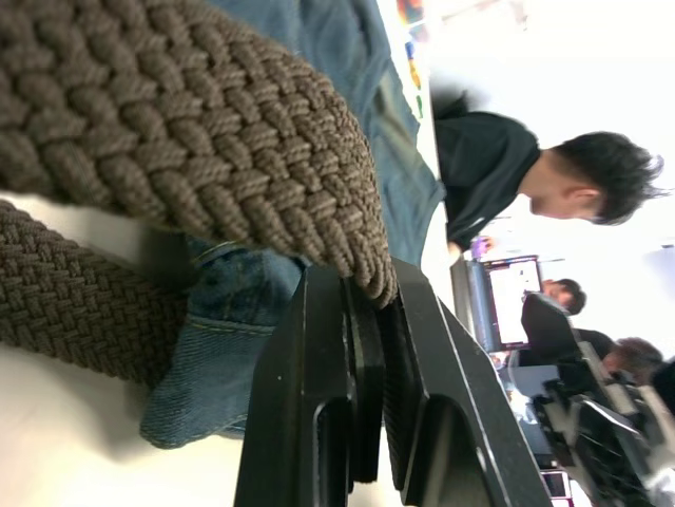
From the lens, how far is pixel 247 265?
12.9 cm

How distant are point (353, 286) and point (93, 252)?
0.09m

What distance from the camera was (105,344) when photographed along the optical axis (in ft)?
0.39

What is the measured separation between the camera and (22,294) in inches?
4.17

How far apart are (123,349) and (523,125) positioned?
1.05 meters

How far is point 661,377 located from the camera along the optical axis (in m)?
0.22

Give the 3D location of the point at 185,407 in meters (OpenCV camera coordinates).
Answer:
(-0.045, 0.046, 0.125)

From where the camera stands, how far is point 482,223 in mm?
1110

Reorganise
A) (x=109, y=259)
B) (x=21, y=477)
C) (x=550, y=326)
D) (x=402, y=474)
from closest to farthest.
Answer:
(x=402, y=474) < (x=21, y=477) < (x=109, y=259) < (x=550, y=326)

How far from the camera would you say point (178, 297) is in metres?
0.14

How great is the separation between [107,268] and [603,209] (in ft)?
3.68

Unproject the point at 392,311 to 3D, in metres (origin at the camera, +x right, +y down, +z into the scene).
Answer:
(0.010, 0.010, 0.070)

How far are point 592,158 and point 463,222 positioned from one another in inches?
12.79

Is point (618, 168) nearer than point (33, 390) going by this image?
No

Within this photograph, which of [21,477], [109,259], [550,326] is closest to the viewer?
[21,477]

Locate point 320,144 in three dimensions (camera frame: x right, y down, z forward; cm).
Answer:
(-0.2, -1.6, 6.3)

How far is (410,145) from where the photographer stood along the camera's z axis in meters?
0.48

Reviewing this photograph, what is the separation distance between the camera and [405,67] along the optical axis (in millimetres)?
609

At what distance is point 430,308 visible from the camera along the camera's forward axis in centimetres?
6.9

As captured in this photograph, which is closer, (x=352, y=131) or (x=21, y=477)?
(x=352, y=131)

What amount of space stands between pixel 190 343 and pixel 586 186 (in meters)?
1.08

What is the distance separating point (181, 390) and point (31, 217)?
0.06m

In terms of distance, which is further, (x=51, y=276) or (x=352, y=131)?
(x=51, y=276)
